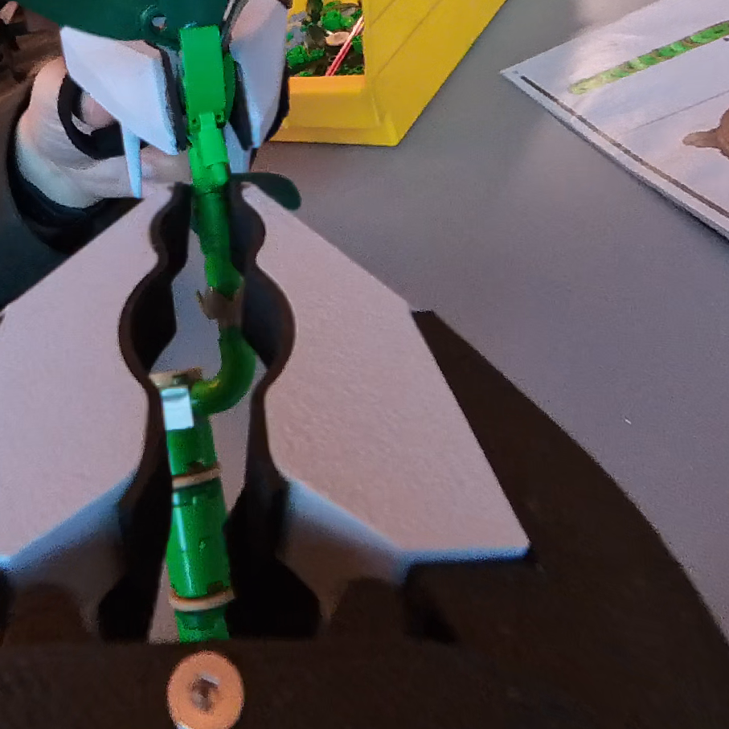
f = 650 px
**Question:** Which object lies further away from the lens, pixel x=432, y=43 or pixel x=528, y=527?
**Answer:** pixel x=432, y=43

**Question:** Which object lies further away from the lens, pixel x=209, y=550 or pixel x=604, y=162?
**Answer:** pixel x=604, y=162

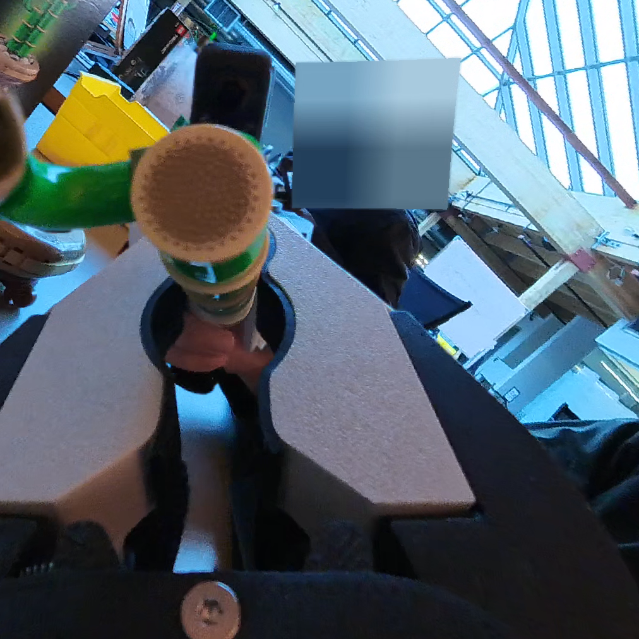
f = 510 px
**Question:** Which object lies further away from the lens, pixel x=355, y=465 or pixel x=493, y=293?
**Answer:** pixel x=493, y=293

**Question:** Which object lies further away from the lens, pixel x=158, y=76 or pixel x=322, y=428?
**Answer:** pixel x=158, y=76

